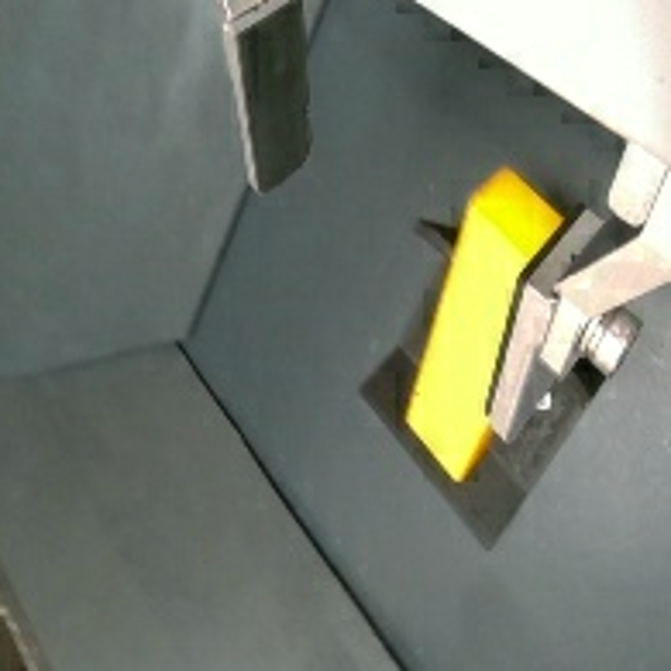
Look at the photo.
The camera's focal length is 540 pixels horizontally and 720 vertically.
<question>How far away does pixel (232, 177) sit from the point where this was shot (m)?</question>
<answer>0.458 m.</answer>
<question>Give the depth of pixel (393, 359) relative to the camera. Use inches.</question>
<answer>Maybe 15.3 in.</answer>
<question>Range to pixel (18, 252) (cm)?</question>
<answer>Looks like 47.5 cm.</answer>
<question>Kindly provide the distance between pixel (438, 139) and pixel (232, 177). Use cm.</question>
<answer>My estimate is 17.8 cm.</answer>
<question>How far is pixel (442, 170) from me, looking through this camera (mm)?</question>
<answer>I'd say 378 mm.</answer>
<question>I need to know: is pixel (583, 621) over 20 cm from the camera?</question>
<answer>Yes.</answer>
